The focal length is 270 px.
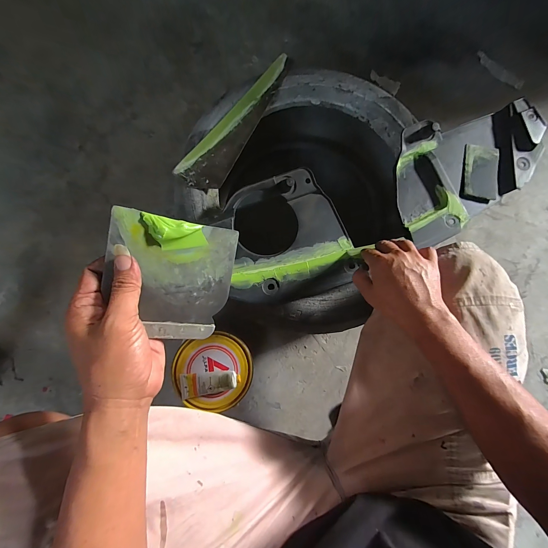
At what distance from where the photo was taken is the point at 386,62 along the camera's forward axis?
0.813m

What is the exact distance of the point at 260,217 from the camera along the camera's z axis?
0.500 meters

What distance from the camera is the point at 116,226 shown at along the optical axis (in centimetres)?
24.4

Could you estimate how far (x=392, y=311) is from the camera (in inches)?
14.03

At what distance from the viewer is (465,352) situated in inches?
12.09

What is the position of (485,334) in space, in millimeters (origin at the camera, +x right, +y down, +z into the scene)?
(288, 82, 364)

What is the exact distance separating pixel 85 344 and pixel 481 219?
954 mm

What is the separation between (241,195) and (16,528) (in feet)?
1.533

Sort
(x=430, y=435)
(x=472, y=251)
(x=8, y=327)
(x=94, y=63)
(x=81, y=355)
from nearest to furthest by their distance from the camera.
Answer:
(x=81, y=355)
(x=430, y=435)
(x=472, y=251)
(x=8, y=327)
(x=94, y=63)

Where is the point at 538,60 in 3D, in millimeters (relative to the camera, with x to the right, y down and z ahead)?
(829, -667, 838)

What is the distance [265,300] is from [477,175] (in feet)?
1.651

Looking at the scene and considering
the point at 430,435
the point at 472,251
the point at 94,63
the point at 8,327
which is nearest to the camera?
the point at 430,435

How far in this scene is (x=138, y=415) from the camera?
0.235 m

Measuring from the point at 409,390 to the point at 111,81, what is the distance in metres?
1.053

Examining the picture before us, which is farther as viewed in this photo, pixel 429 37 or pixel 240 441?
pixel 429 37

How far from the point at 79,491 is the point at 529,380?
0.978 meters

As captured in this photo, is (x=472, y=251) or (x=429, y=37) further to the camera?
(x=429, y=37)

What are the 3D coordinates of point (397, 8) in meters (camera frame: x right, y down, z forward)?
(0.395, -0.847, 0.855)

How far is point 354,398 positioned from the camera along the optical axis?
39.7 centimetres

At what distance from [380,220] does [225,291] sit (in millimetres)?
561

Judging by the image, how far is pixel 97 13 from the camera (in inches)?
31.45

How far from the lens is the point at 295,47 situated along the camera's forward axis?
78.9 cm

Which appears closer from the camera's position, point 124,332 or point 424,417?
point 124,332
